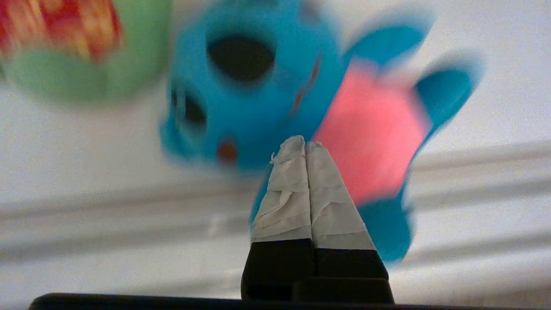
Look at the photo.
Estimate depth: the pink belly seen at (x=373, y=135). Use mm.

164 mm.

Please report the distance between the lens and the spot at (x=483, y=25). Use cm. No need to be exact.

23 cm.

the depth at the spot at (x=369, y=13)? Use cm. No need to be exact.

22 cm.

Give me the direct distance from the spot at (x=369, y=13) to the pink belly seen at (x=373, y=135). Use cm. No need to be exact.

11 cm.

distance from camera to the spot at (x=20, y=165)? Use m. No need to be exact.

0.19 m.

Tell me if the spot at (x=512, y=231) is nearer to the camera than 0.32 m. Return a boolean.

True

